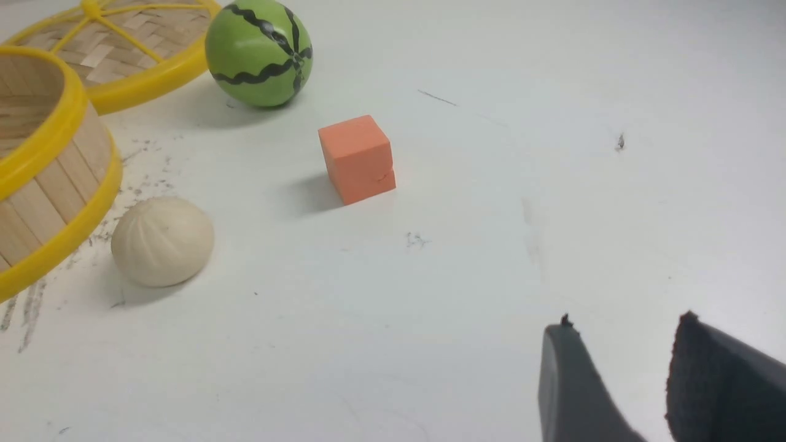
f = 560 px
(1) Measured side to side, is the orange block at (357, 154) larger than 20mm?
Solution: yes
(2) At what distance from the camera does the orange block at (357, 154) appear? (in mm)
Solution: ~318mm
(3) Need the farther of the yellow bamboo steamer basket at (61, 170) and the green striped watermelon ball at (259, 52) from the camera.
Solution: the green striped watermelon ball
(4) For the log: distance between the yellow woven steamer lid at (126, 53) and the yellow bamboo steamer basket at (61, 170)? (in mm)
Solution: ~192mm
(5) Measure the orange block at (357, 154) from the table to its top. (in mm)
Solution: ~38mm
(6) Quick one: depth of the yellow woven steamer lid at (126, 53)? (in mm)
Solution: ~469mm
